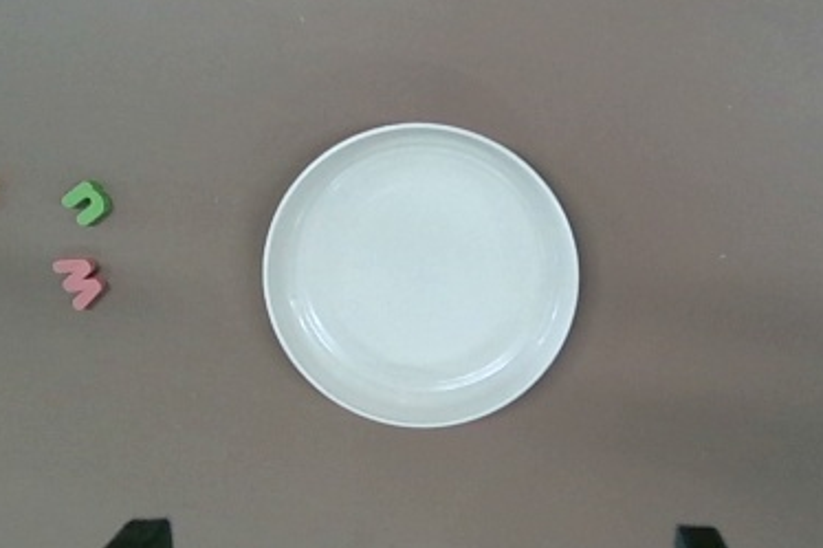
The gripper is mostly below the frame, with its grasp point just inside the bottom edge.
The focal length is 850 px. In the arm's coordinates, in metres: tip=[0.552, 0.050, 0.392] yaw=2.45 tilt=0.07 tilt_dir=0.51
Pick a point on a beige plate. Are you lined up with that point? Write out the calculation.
Beige plate: pixel (421, 278)
Where the gripper would land: (480, 216)
Offset right in the picture ~ -0.040 m
Offset up in the picture ~ -0.041 m
Picture right, in the arm's axes = (cos(yaw), sin(yaw)) = (cos(2.45), sin(2.45)) = (-0.770, 0.638)
Picture up, in the arm's axes = (-sin(yaw), cos(yaw)) = (-0.638, -0.770)
Move = offset right * picture right + offset up * picture up = -0.040 * (-0.770, 0.638) + (-0.041) * (-0.638, -0.770) = (0.057, 0.006) m
New position = tip + move = (0.552, 0.050) + (0.057, 0.006) = (0.609, 0.056) m
Distance to move = sqrt(0.057**2 + 0.006**2) = 0.057 m
Lined up (within 0.02 m)? 0.057 >= 0.02, so no
